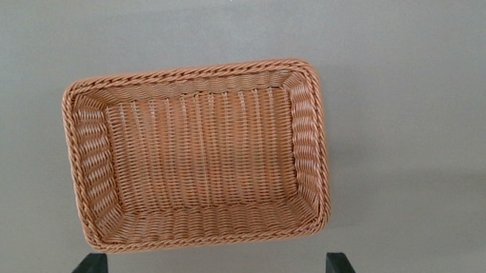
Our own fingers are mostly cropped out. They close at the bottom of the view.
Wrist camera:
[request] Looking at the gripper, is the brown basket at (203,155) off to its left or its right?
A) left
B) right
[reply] A
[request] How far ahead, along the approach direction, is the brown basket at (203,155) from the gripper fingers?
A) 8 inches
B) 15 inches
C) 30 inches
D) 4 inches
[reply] B
